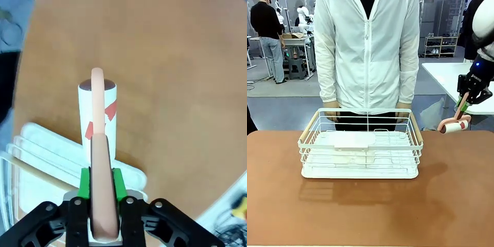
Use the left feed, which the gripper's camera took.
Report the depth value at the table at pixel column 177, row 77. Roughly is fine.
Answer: Roughly 32cm
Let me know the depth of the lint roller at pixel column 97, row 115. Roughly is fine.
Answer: Roughly 17cm
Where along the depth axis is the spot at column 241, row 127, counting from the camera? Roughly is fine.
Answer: Roughly 34cm
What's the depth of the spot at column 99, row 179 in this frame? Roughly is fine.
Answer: Roughly 12cm
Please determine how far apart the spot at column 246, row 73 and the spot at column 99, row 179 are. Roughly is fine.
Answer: Roughly 33cm
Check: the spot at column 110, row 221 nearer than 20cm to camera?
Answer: Yes
